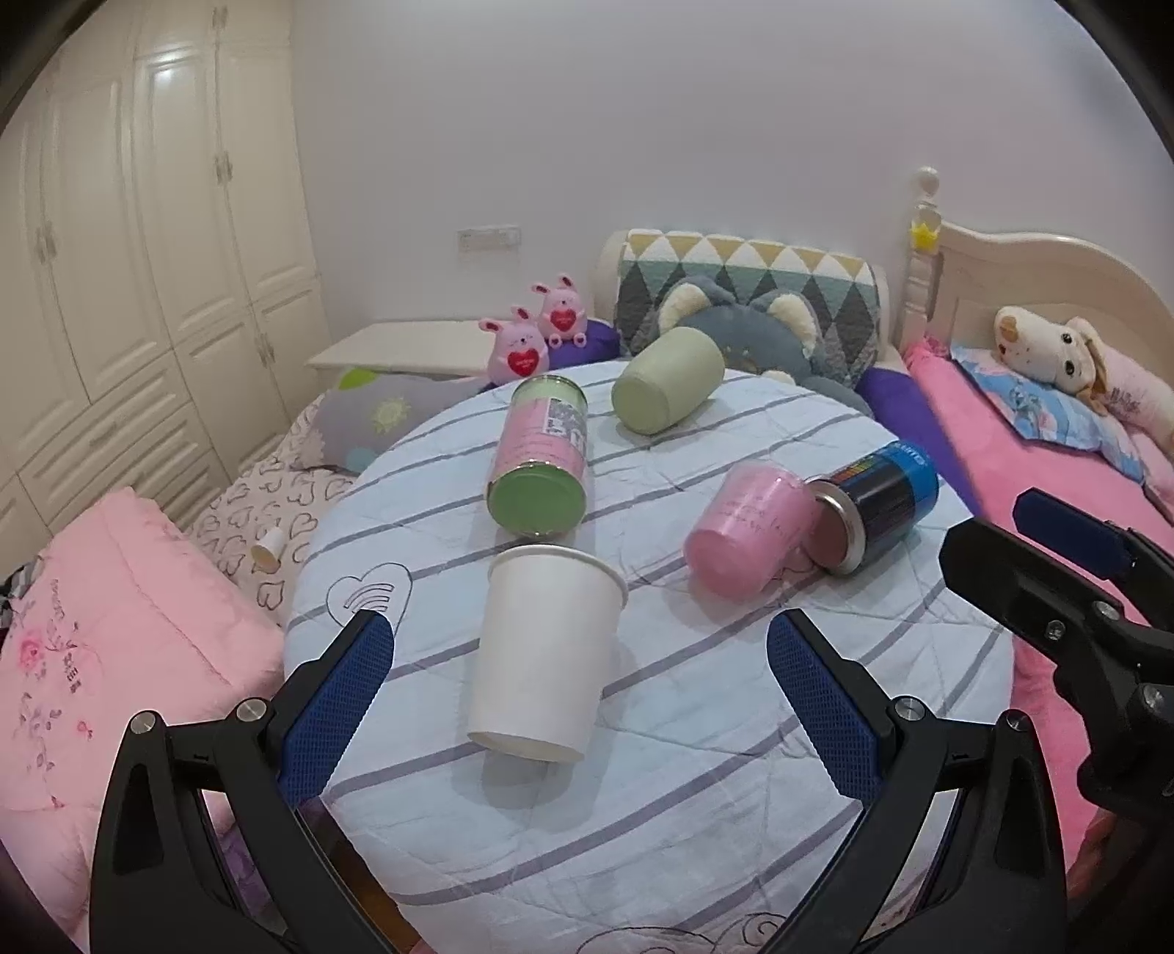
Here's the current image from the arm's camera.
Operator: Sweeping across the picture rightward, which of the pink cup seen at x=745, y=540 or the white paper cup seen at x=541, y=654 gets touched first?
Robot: the white paper cup
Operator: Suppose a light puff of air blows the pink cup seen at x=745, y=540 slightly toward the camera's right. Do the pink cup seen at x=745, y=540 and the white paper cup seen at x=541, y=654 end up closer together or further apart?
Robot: further apart
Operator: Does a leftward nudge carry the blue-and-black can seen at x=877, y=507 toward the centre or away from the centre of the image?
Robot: toward the centre
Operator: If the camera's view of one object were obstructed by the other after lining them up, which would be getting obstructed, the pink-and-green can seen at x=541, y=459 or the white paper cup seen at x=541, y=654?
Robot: the pink-and-green can
